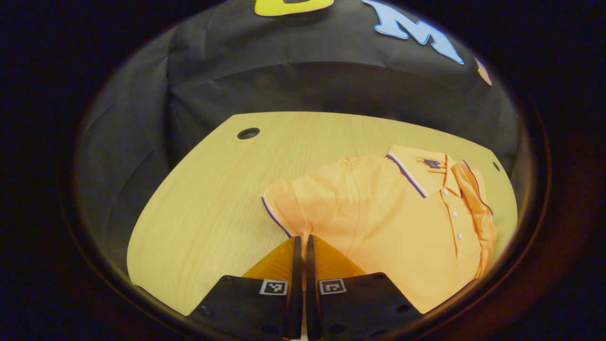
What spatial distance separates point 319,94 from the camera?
0.41 metres

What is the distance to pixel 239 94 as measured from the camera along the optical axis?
0.44 metres

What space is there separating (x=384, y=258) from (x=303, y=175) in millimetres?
179

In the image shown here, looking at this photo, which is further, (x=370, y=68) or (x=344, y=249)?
(x=370, y=68)

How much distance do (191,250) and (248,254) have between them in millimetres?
95

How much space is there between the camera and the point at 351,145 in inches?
11.38

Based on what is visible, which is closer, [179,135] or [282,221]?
[282,221]

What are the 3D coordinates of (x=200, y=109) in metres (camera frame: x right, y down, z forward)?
(-0.443, -0.319, 0.488)

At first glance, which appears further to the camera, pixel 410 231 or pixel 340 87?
pixel 340 87

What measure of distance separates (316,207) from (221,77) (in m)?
0.59

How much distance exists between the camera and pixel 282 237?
16.4 centimetres

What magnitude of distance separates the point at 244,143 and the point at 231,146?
32 millimetres

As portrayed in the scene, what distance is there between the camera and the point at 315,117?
0.39 meters

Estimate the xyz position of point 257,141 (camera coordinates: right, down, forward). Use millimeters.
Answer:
(-102, -82, 317)

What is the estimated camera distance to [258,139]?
1.060ft

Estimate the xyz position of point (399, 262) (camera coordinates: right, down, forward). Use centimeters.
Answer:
(12.3, 12.8, 13.1)

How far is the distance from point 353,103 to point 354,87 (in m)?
0.06

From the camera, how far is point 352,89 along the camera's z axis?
37.9cm

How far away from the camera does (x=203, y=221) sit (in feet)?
0.59

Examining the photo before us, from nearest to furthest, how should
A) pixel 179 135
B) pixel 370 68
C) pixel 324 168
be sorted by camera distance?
pixel 324 168 < pixel 370 68 < pixel 179 135

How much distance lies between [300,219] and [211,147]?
0.30 metres

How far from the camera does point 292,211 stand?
0.573ft

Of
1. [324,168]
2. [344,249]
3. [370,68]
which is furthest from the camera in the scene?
[370,68]
